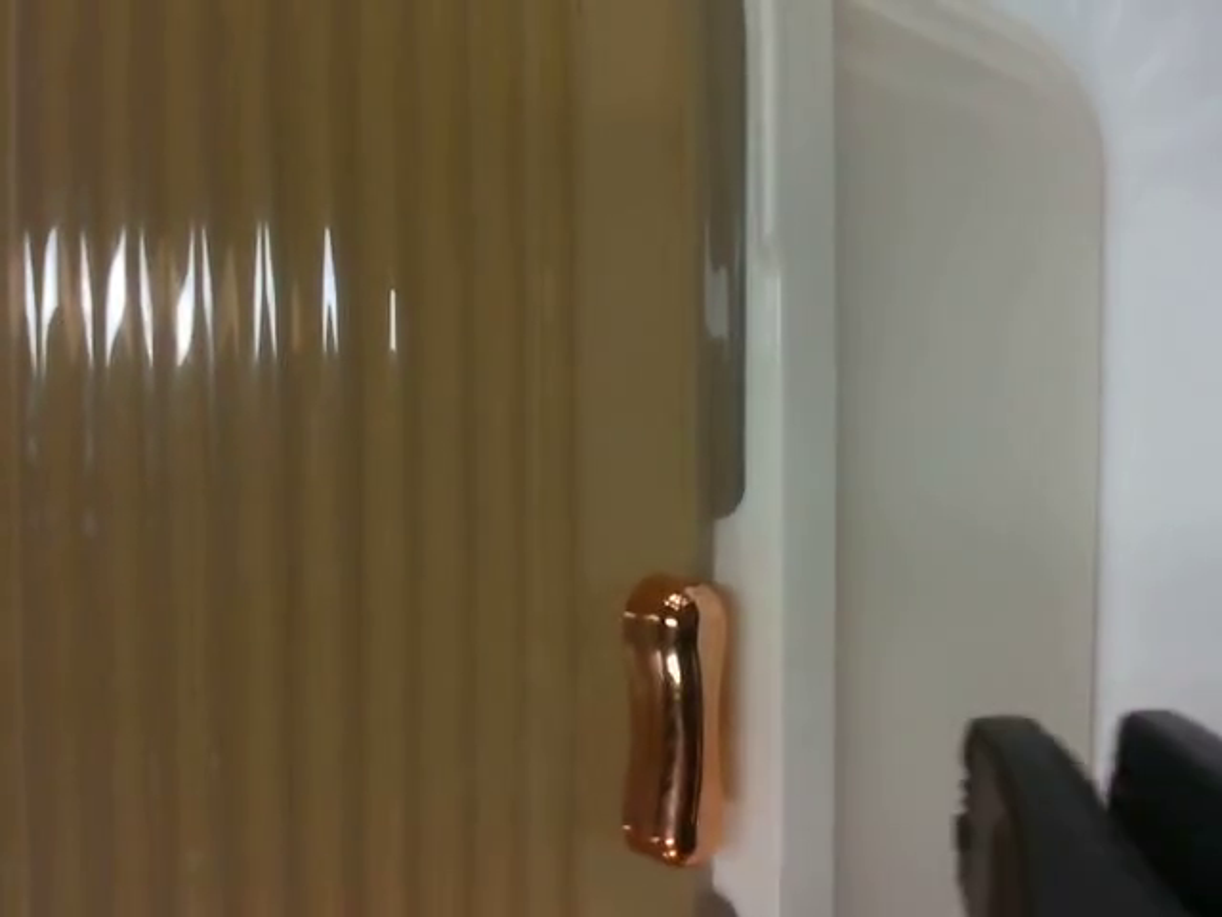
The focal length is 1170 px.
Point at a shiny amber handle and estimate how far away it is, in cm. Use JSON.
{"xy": [673, 616], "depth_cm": 18.1}
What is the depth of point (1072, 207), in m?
0.271
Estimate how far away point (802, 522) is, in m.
0.179
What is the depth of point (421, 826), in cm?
17.9
